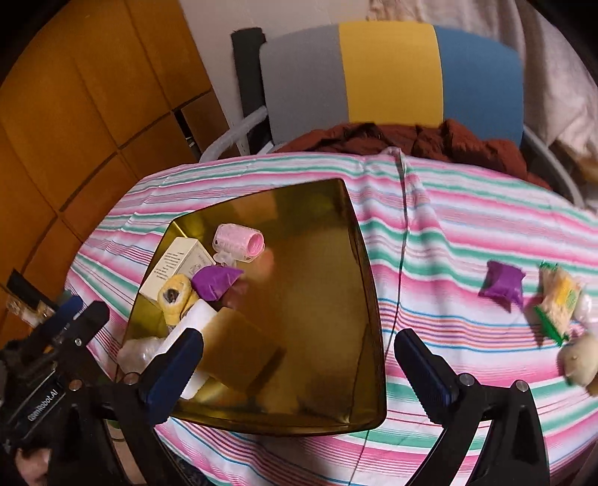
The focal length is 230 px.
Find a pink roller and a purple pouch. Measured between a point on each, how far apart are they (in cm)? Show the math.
Pink roller: pixel (242, 242), depth ≈ 27.9 cm
Purple pouch: pixel (212, 280), depth ≈ 25.1 cm
Gap in the image plane ≈ 5.4 cm
Depth gap = 27.9 - 25.1 = 2.8 cm
Total distance = √(gap in the image plane² + depth gap²) = √(5.4² + 2.8²) = 6.1 cm
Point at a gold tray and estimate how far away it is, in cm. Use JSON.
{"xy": [310, 296], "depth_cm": 24.7}
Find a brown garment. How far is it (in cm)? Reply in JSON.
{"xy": [449, 142], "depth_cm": 48.8}
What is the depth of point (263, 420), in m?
0.18
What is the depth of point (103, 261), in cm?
43.1
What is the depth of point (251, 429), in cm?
12.7
